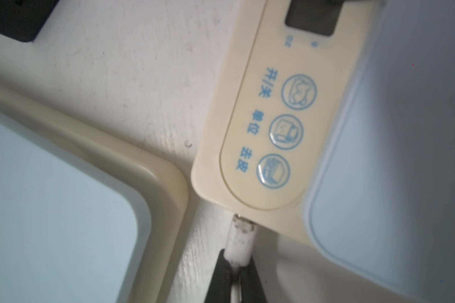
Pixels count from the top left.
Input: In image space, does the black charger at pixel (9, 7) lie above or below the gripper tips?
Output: above
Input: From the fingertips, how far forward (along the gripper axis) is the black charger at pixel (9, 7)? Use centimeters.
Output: 6 cm
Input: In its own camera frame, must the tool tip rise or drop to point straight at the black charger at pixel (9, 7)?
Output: up
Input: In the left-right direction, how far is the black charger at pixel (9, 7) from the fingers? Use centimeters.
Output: left by 12 cm
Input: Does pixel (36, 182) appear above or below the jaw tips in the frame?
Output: above
